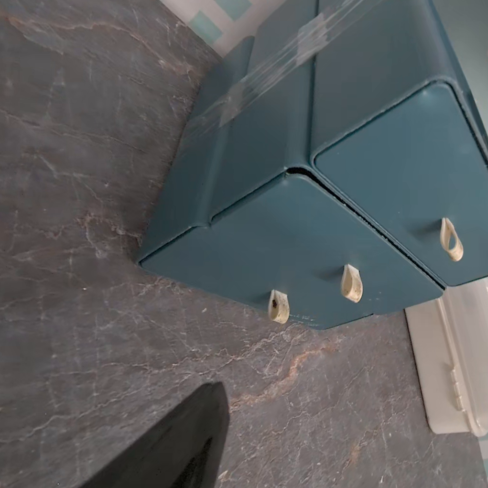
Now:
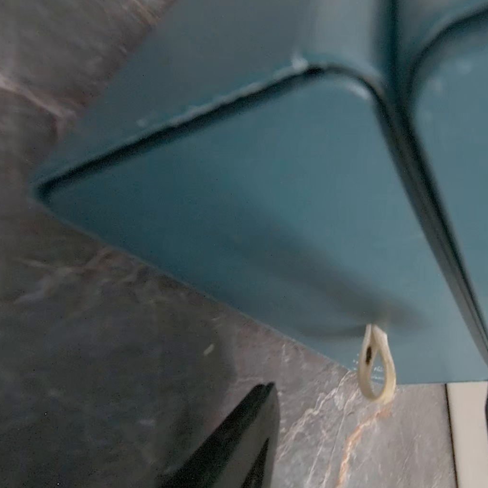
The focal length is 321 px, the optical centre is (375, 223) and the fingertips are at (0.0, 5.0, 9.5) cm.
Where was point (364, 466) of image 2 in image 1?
[311, 373]
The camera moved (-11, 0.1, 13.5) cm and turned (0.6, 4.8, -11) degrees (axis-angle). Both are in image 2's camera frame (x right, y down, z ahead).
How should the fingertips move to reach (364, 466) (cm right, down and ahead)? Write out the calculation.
Same point in image 1: (311, 373)
Lens distortion: small
With the camera's turn undone = (311, 373) rotated by (-0.6, -4.8, 11) degrees = (253, 363)
Parallax in x = 253 - 364 = -111 px
Pixels from centre = 253 - 375 = -122 px
Depth = (focal length × move right - pixels from centre × move ahead) / parallax = (321 × (-11) - (-122) × 13.5) / (-111) = (-3531 - (-1647)) / (-111) = -1884 / (-111) = 17.0 cm
Right of the camera ≈ -0.6 cm
Down from the camera ≈ 12.1 cm
Offset = (right, down, depth) - fingertips = (-0.6, 12.1, 17.0) - (0.0, 5.0, 9.5) = (-0.6, 7.1, 7.5) cm
Between the fingers? no
